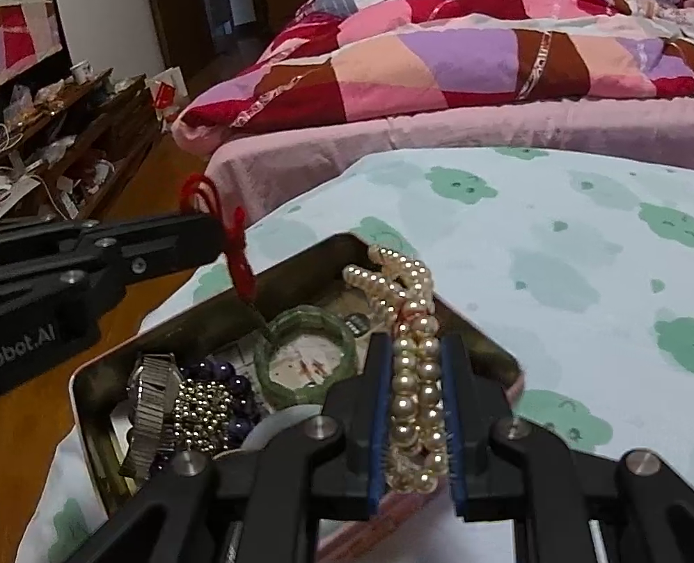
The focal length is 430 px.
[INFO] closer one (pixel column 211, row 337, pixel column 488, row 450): pixel column 488, row 450
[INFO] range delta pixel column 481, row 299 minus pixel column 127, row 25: -2.005 meters
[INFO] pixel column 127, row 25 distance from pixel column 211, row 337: 3.052 meters
